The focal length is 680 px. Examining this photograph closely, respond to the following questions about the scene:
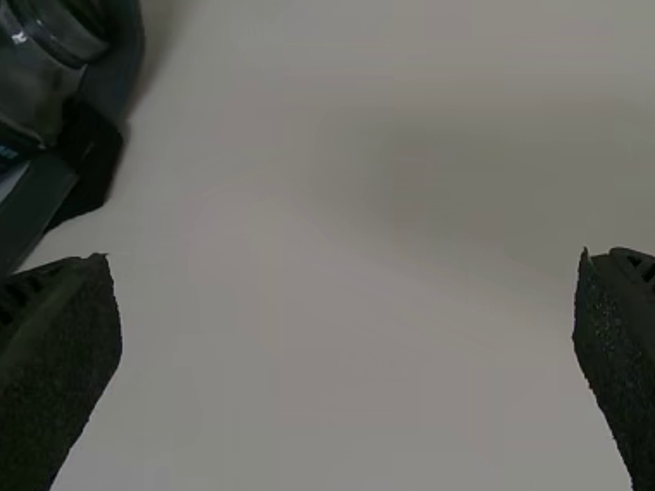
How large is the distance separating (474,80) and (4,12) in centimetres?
18.8

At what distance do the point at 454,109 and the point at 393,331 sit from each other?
8.7 cm

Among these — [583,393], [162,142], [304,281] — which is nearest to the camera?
[583,393]

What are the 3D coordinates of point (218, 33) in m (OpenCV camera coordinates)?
(-0.048, -0.094, 0.302)

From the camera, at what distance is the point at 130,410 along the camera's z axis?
0.869 ft

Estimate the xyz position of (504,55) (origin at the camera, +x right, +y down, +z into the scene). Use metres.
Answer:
(0.067, -0.072, 0.251)

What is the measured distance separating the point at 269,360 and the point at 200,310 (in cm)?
3.6

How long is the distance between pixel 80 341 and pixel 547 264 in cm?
16.3

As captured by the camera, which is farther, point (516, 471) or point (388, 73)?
point (388, 73)

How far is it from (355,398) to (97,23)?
0.616ft

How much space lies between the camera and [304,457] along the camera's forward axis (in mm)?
236

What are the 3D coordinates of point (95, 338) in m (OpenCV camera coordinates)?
(-0.037, 0.015, 0.113)

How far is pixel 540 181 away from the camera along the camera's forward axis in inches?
9.18

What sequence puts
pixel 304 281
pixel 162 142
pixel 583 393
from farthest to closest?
pixel 162 142 → pixel 304 281 → pixel 583 393

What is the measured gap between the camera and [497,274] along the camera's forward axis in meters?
0.230

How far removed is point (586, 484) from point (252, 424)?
0.115 m

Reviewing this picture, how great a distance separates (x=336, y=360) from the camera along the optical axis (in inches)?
9.52

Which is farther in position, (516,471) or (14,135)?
(14,135)

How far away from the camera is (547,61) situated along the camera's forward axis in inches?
9.62

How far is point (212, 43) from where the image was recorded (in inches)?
11.87

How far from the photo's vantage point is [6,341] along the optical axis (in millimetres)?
93

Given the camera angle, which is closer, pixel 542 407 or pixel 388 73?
pixel 542 407

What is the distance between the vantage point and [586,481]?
0.203 m
